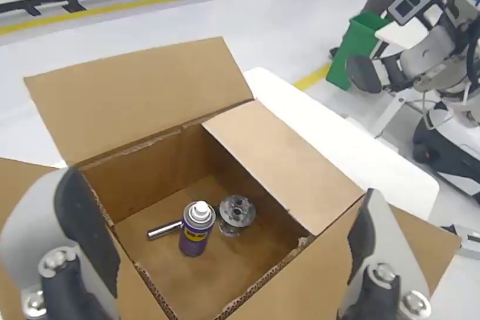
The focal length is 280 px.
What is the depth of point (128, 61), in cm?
38.6
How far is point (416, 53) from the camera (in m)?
0.312
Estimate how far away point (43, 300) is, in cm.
7.4
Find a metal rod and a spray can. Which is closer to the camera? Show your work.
Metal rod: at (163, 230), depth: about 46.0 cm
Spray can: at (197, 230), depth: about 37.7 cm
Comparison: 37.7 < 46.0
Closer: spray can
